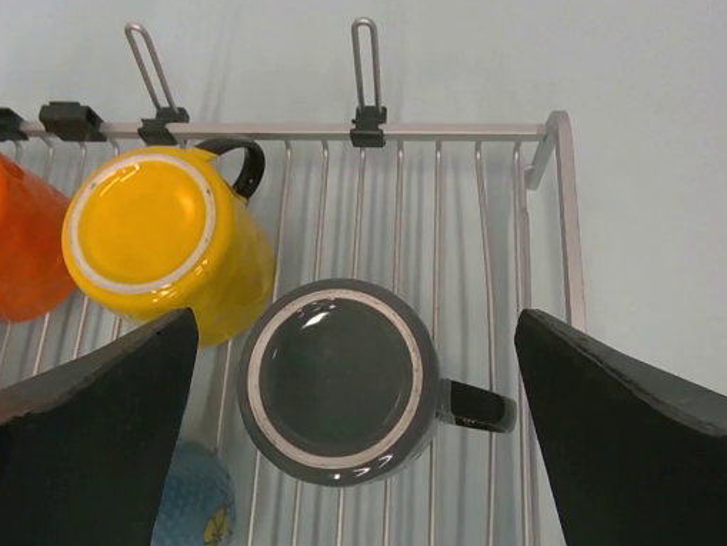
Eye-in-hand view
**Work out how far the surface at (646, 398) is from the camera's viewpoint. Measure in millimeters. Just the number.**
88

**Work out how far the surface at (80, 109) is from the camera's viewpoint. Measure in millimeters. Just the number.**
327

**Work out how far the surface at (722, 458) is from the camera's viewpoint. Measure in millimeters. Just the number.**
67

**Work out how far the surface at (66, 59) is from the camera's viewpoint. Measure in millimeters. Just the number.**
441

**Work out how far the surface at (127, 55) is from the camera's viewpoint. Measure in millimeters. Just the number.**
436

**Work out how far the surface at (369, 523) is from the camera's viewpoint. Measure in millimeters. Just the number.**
324

